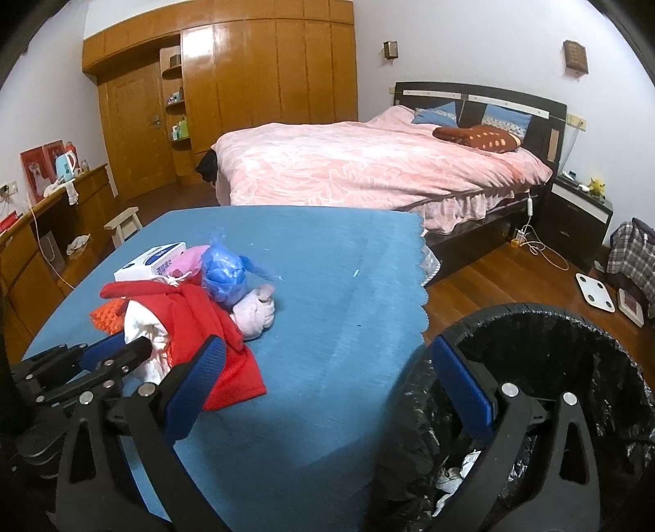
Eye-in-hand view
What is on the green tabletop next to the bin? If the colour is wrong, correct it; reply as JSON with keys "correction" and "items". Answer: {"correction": "the tabletop is blue, not green", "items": "a pile of crumpled cloth and plastic with a small box"}
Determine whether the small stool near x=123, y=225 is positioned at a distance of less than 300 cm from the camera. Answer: Yes.
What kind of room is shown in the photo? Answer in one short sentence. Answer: It is a bedroom with a wooden floor.
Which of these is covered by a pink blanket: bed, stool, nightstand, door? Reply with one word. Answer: Bed
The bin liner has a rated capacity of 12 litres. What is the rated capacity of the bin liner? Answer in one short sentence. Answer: The bin liner is rated for 12 litres.
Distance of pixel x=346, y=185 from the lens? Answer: 65.5 cm.
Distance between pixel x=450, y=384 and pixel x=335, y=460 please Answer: 10.6 cm.
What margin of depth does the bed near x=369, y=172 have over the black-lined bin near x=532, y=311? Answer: 48.0 cm.
